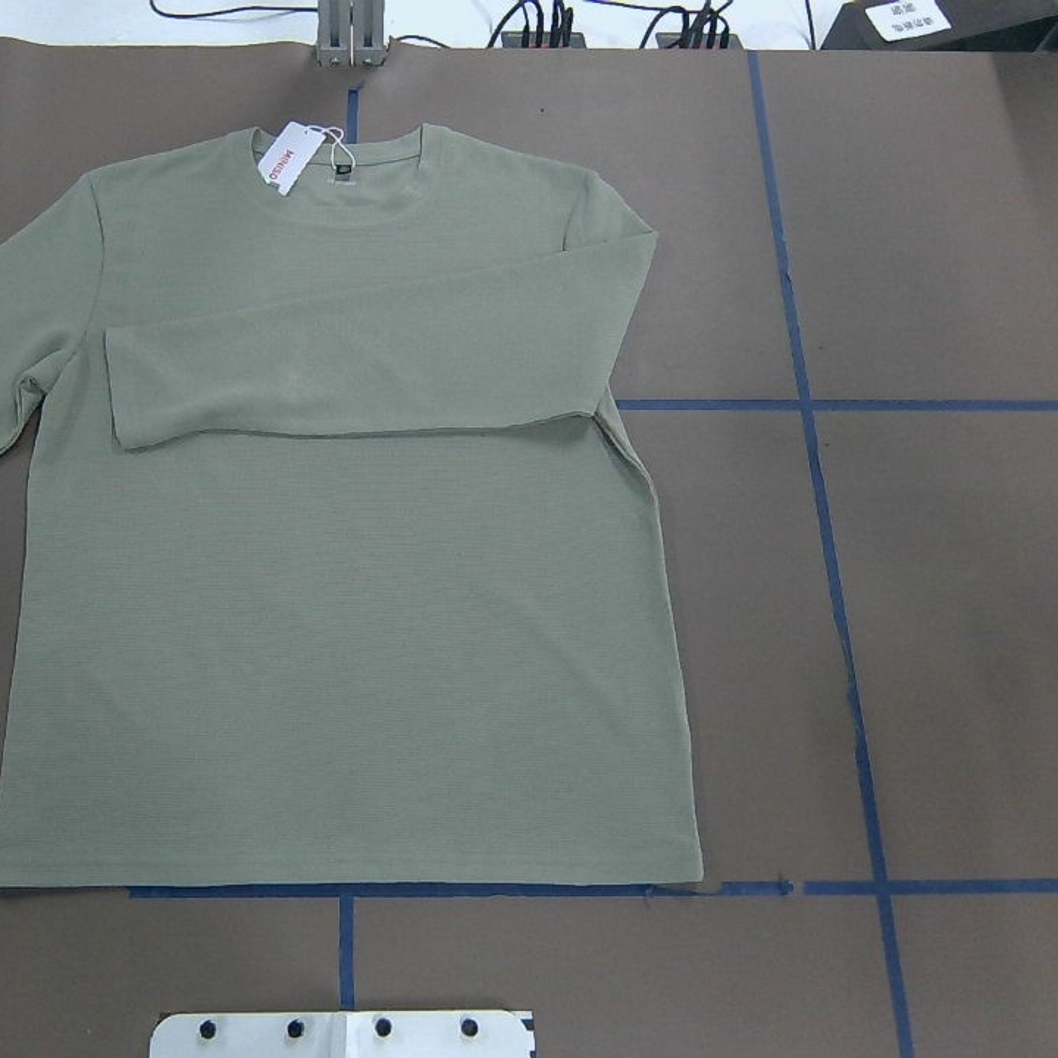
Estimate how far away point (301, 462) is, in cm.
87.6
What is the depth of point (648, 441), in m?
0.889
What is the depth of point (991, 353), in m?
0.929
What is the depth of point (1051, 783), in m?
0.792
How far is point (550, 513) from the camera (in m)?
0.860
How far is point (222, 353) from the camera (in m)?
0.910
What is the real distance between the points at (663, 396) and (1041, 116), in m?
0.519
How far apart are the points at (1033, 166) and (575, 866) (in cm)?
80.9
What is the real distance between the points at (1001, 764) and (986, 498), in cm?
22.4
